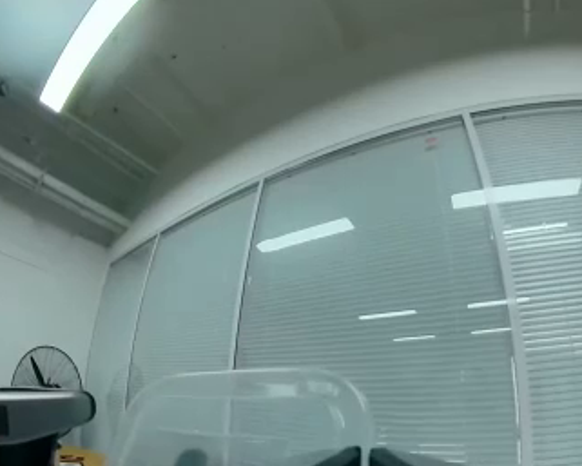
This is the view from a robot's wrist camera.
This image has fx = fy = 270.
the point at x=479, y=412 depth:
50.0cm
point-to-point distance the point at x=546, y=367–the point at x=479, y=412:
23.0cm
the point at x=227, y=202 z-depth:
179.3cm
